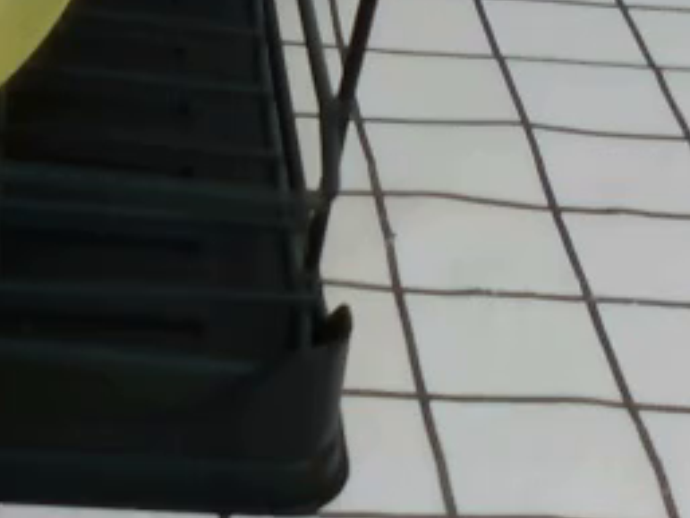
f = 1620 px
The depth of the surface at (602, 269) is 45.2 centimetres.
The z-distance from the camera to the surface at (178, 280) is 37.5 centimetres.
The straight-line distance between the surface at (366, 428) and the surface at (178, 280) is 5.6 centimetres.
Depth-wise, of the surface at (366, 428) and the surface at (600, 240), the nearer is the surface at (366, 428).
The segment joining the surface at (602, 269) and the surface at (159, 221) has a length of 13.0 centimetres.
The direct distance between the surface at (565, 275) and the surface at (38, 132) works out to 14.5 centimetres.
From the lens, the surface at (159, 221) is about 38.9 centimetres away.
